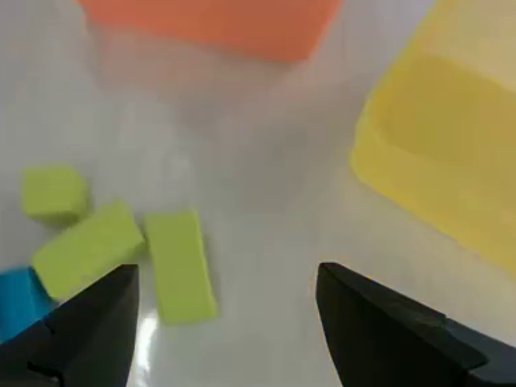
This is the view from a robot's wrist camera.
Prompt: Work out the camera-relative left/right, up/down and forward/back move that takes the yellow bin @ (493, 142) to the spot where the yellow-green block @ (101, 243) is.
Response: left by 235 mm, down by 60 mm, back by 27 mm

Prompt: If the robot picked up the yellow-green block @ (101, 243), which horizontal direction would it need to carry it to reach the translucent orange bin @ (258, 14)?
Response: right

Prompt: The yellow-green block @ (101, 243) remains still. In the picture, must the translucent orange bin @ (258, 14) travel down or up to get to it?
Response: down

